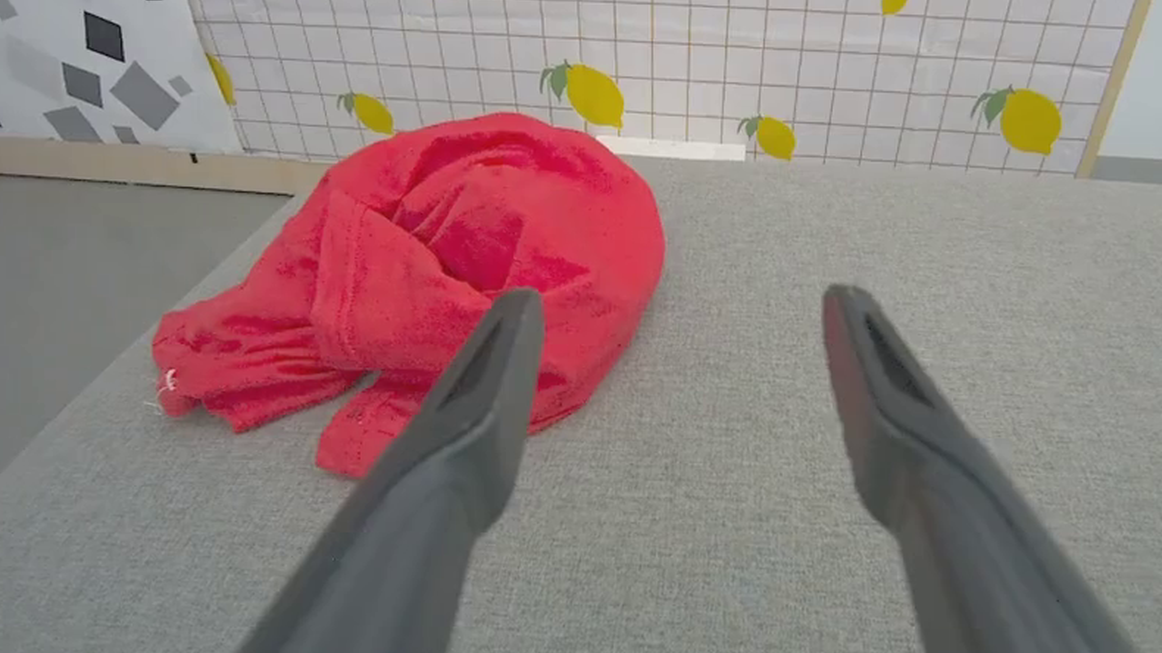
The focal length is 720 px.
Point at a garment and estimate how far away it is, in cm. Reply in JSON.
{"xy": [483, 206], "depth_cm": 29.6}
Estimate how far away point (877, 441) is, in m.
0.085
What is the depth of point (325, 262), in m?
0.297
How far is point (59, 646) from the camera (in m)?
0.224
